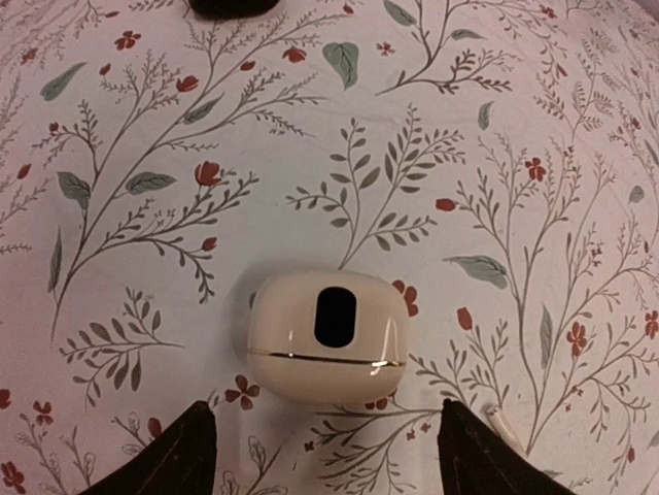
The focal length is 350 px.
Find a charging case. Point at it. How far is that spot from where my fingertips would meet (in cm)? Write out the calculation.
Where the fingertips would meet: at (327, 420), depth ≈ 9.4 cm
Charging case: at (327, 330), depth ≈ 10.4 cm
Ahead = object depth − fingertip depth = 10.4 − 9.4 = 1.0 cm
Right of the fingertips ≈ 0.0 cm
Down from the fingertips ≈ -2.5 cm
Total distance = √(ahead² + right² + down²) = √(1.0² + 0.0² + (-2.5)²) = 2.7 cm
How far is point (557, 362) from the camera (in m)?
0.132
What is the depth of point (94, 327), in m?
0.117
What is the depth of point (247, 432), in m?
0.114
